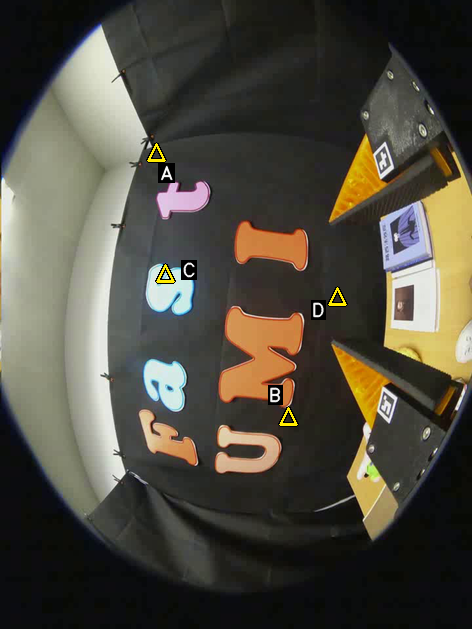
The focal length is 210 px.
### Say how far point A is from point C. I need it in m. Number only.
0.587

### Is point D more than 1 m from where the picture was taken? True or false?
false

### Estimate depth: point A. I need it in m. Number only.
0.700

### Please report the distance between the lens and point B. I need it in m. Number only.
0.708

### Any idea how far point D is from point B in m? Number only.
0.468

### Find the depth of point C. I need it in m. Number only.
0.698

